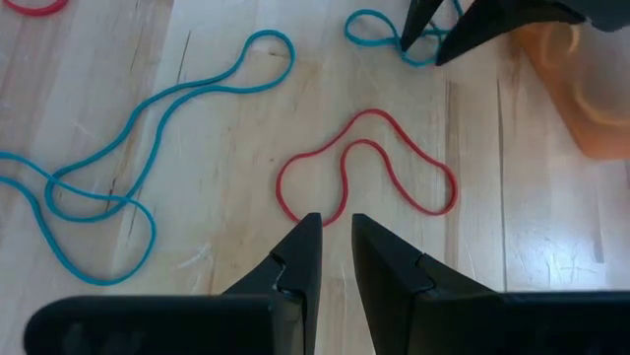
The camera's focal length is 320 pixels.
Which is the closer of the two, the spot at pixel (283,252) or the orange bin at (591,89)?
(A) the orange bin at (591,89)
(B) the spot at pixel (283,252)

(B)

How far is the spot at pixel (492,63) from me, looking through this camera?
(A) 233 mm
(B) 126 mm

(A)

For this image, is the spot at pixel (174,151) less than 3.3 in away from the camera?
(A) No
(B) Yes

(A)

